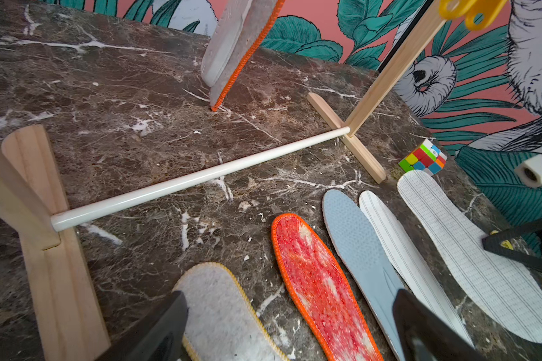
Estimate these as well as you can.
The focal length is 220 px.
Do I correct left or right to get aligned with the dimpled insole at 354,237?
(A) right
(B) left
(A) right
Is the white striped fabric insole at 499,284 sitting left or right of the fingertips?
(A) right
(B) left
(A) right
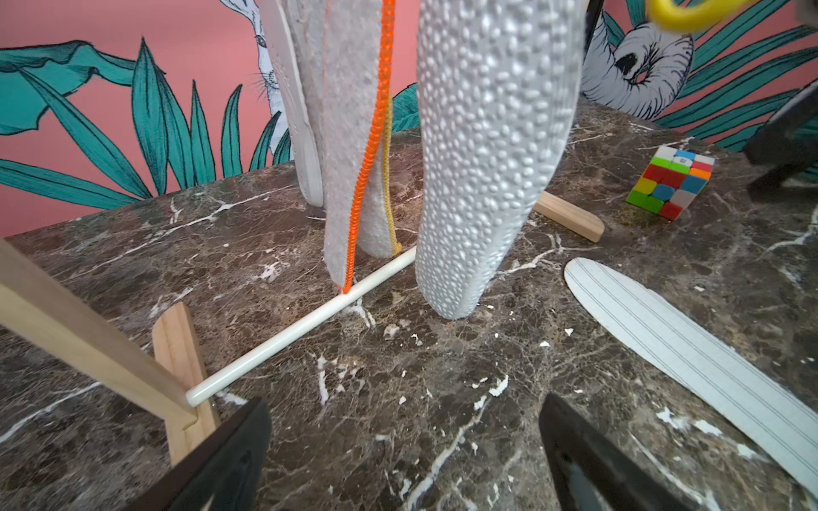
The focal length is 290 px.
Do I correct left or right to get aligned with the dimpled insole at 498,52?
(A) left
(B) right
(B) right
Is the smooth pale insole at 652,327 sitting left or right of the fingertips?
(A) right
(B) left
(A) right
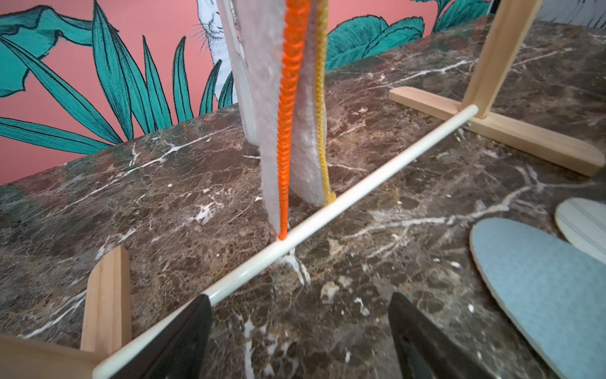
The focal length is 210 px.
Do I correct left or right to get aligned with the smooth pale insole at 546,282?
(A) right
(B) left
(A) right
